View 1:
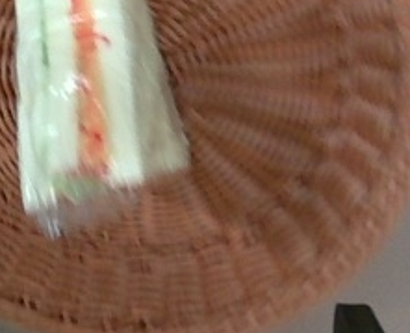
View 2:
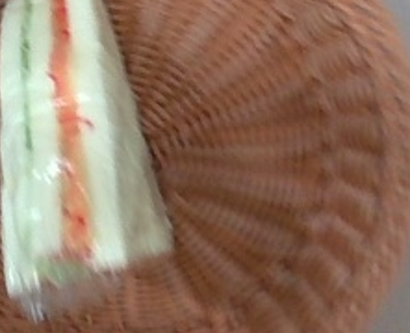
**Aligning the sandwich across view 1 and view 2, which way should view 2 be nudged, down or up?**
up

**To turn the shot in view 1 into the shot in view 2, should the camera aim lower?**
no

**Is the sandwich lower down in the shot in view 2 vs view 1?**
yes

